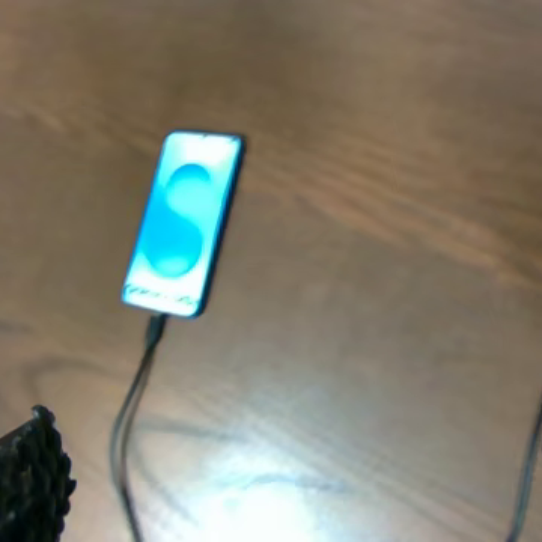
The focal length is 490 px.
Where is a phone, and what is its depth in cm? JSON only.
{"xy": [199, 163], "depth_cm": 42.2}
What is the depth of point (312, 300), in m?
0.38
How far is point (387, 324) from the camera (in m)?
0.36
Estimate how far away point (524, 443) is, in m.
0.33
